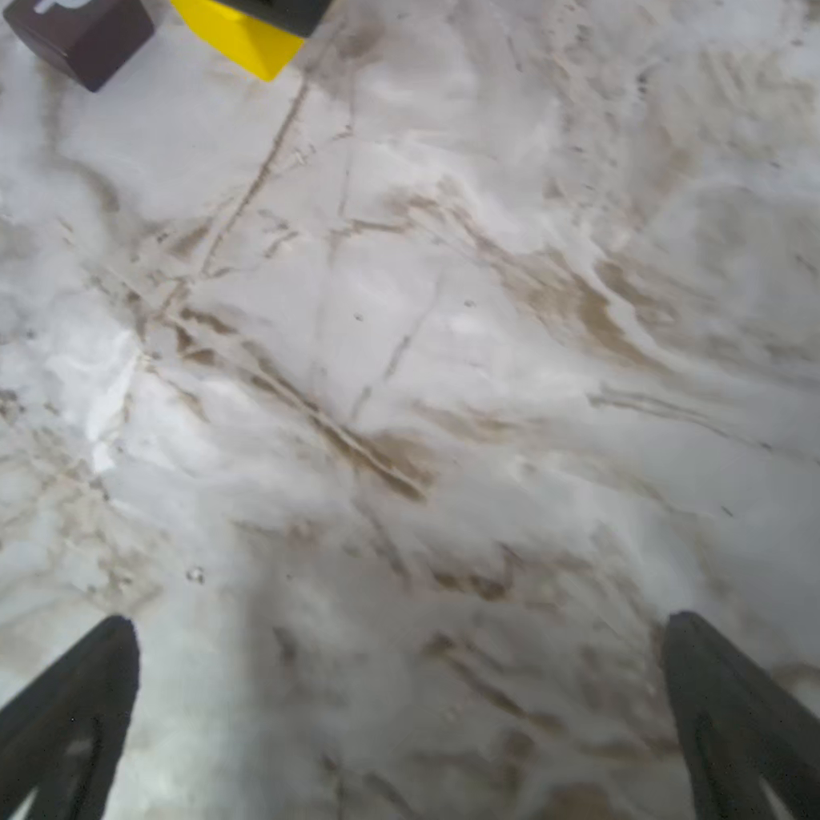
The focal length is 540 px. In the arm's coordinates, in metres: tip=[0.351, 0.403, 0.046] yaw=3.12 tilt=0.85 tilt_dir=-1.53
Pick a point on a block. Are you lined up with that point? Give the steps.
Block: pixel (79, 17)
Going straight down, the gripper lands at: (412, 630)
Error right in the picture: about -0.099 m
Error up in the picture: about 0.154 m
Picture right, in the arm's axes = (cos(yaw), sin(yaw)) = (cos(3.12), sin(3.12)) = (-1.000, 0.022)
Picture up, in the arm's axes = (-sin(yaw), cos(yaw)) = (-0.022, -1.000)
Move = error right * picture right + error up * picture up = -0.099 * (-1.000, 0.022) + 0.154 * (-0.022, -1.000) = (0.096, -0.156) m
Goal = tip + move = (0.351, 0.403) + (0.096, -0.156) = (0.447, 0.247) m
Length of the move = sqrt(0.096^2 + (-0.156)^2) = 0.183 m
Lined up (within 0.02 m)? 0.183 >= 0.02, so no
